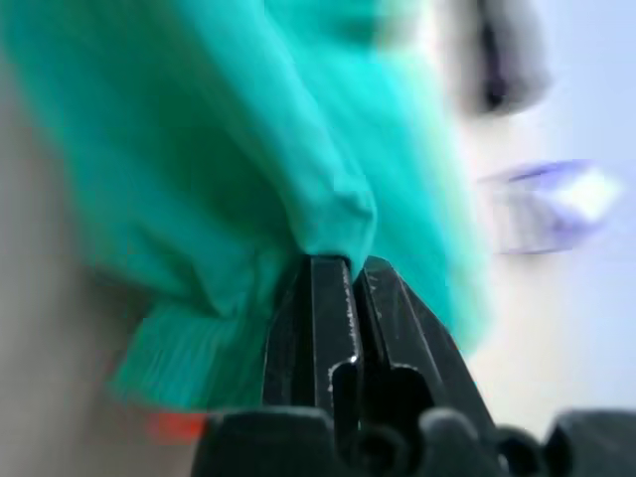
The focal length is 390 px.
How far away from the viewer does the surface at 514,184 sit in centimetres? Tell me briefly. Measured from the camera, the surface at 514,184 is 44 cm away.
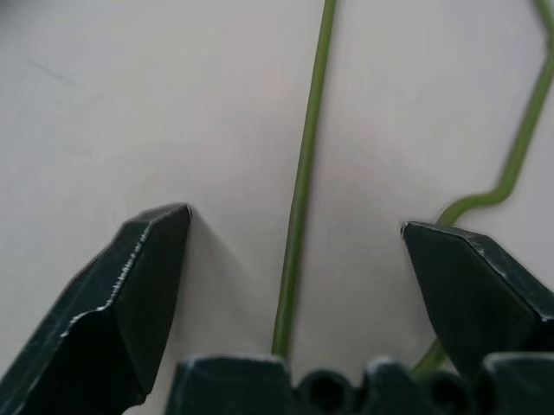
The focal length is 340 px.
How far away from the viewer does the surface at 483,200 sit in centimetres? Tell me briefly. Measured from the camera, the surface at 483,200 is 11 cm away.
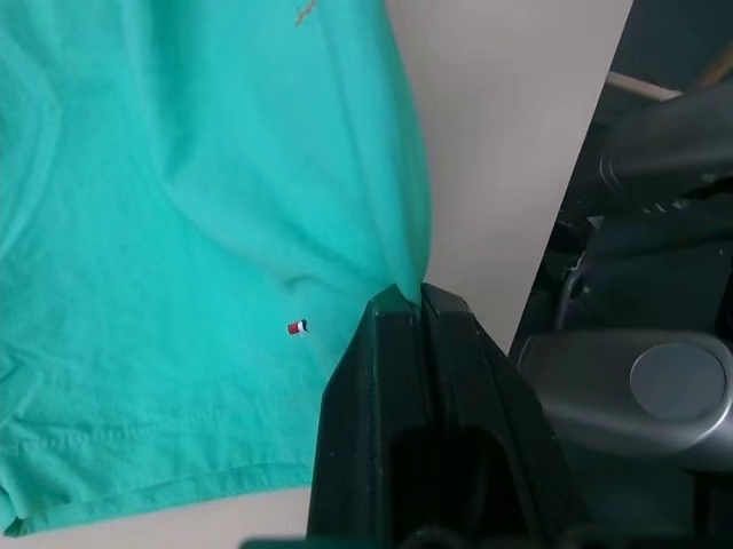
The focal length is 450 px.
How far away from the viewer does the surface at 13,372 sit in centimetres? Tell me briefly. Measured from the camera, the surface at 13,372 is 15 cm away.
